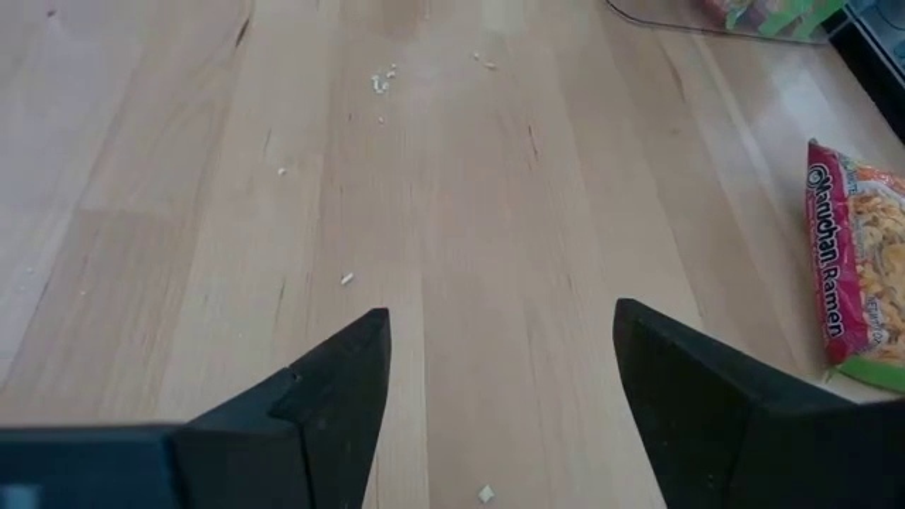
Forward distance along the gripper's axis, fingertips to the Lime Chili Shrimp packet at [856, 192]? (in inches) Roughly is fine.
6 in.
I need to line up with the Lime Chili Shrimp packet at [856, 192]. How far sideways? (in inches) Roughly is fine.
Right by 8 in.
